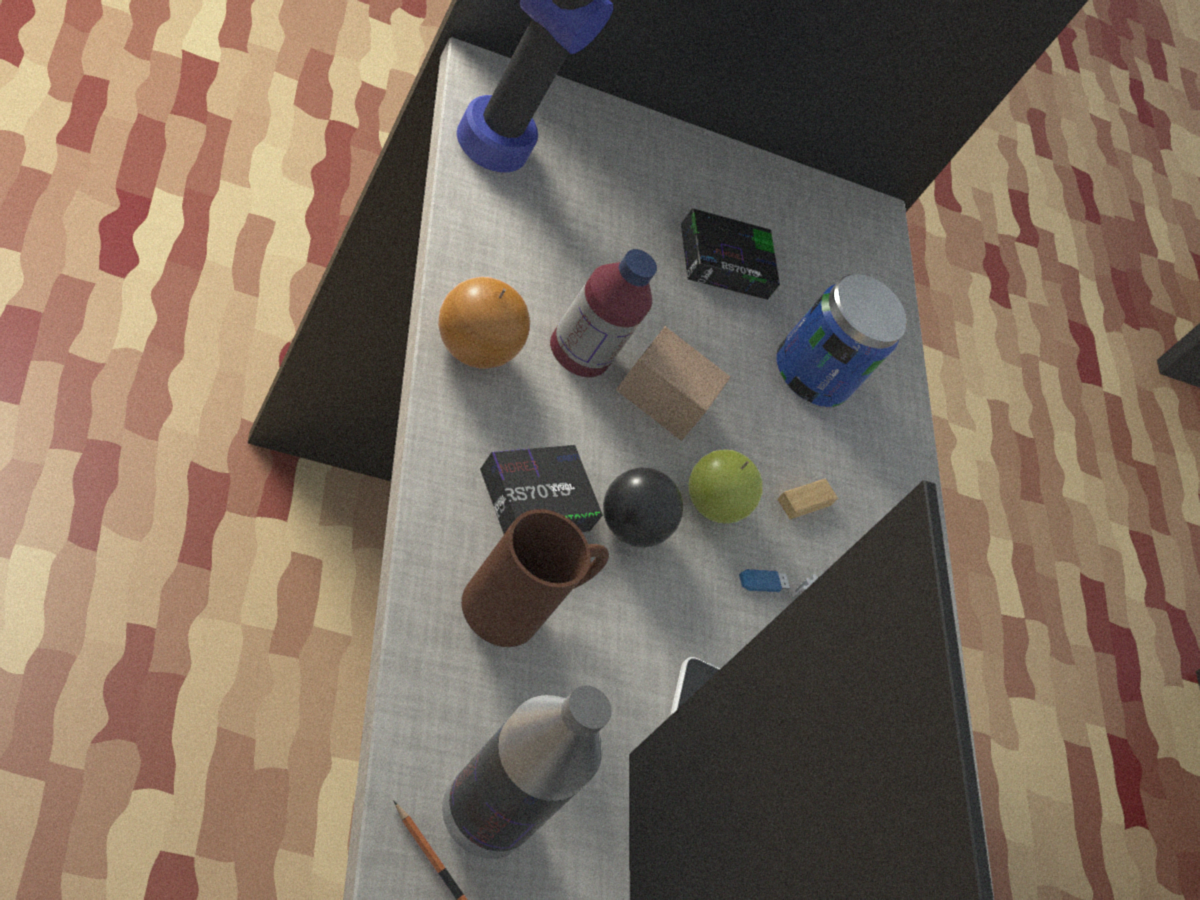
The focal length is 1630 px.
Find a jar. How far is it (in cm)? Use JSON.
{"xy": [841, 340], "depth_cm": 149.0}
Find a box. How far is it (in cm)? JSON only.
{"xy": [540, 485], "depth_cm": 133.1}
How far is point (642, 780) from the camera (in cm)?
111.5
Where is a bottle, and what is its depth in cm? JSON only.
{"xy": [526, 772], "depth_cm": 106.3}
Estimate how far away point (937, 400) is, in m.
2.841
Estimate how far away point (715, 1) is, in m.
1.592
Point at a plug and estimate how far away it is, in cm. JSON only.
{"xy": [763, 580], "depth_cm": 140.4}
